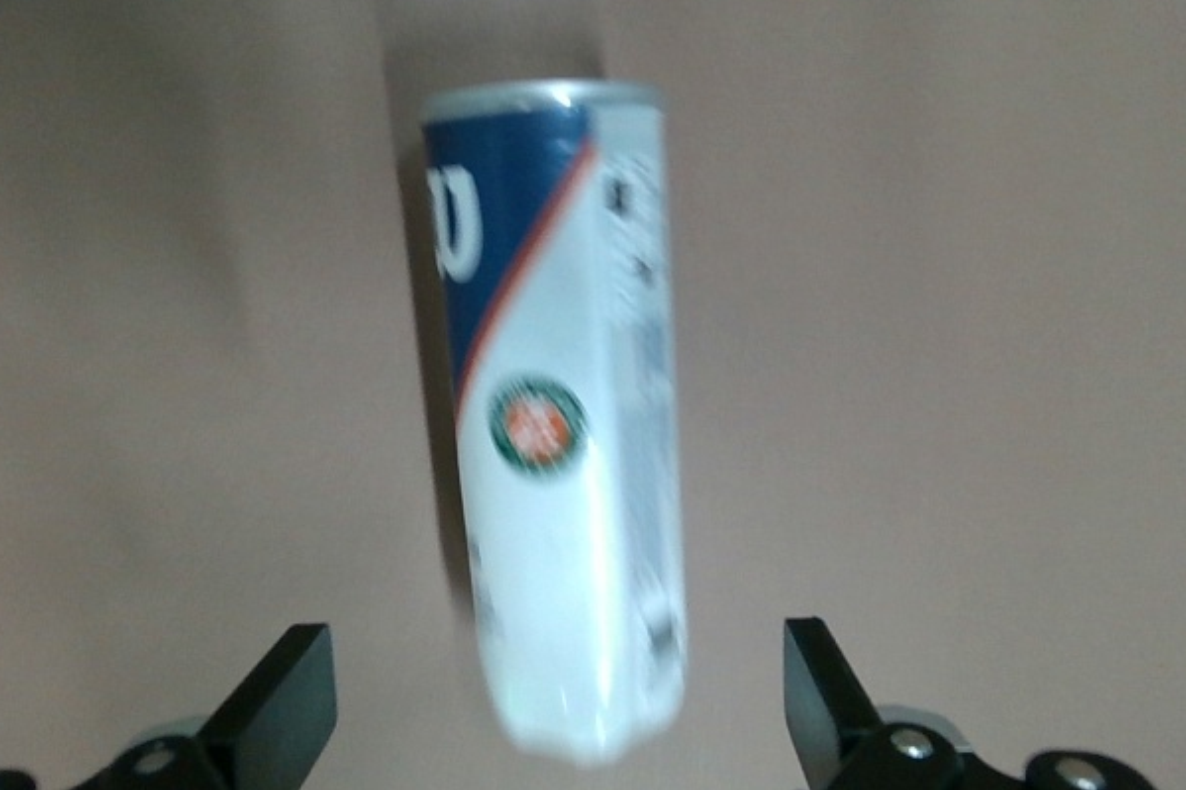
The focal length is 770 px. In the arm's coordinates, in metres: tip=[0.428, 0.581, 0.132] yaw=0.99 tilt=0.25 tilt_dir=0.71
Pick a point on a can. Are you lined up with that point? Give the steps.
Can: pixel (555, 468)
Going straight down, the gripper lands at: (514, 504)
Gap right in the picture: about 0.011 m
Gap up in the picture: about 0.012 m
Picture right, in the arm's axes = (cos(yaw), sin(yaw)) = (cos(0.99), sin(0.99)) = (0.549, 0.836)
Picture up, in the arm's axes = (-sin(yaw), cos(yaw)) = (-0.836, 0.549)
Move = gap right * picture right + gap up * picture up = 0.011 * (0.549, 0.836) + 0.012 * (-0.836, 0.549) = (-0.004, 0.016) m
New position = tip + move = (0.428, 0.581) + (-0.004, 0.016) = (0.424, 0.597) m
Distance to move = sqrt((-0.004)^2 + 0.016^2) = 0.016 m
Lined up (within 0.02 m)? 0.016 < 0.02, so yes
